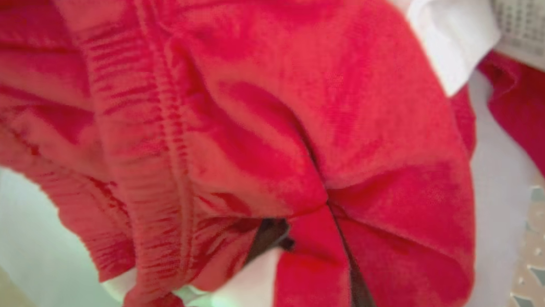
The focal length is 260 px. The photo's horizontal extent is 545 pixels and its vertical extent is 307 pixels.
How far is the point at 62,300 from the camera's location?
4.25 inches

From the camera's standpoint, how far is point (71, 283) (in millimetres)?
112

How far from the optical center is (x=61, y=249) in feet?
0.38

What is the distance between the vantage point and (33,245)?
0.365 ft

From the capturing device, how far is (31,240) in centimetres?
11.1

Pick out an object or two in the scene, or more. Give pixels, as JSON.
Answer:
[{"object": "care label", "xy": [528, 24]}]

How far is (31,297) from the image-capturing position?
10.4cm

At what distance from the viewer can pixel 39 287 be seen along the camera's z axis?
0.11m

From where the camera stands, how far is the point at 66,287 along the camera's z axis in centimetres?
11.0

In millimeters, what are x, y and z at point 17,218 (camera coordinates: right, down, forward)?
(-110, 28, 111)
